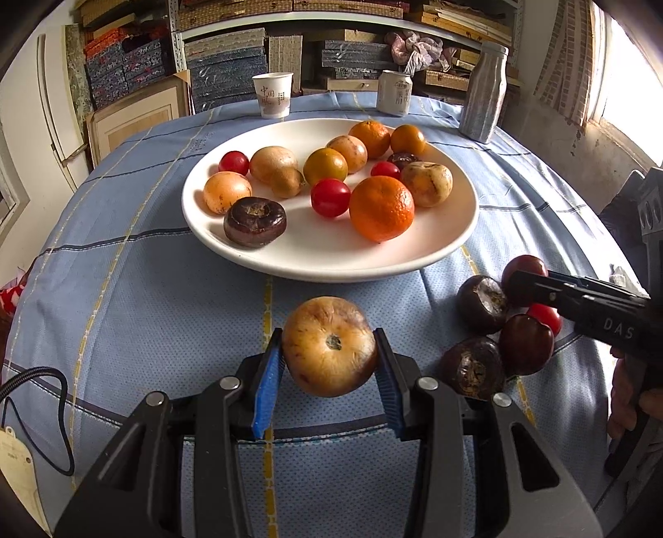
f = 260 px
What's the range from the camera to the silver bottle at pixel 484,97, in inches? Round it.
Around 12 in
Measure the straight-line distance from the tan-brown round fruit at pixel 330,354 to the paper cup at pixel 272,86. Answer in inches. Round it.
Around 17 in
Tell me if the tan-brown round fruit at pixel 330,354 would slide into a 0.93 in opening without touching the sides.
Nope
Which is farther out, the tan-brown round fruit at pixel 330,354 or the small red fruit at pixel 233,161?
The small red fruit
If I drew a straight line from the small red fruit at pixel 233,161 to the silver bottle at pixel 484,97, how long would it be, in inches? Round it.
Around 17 in
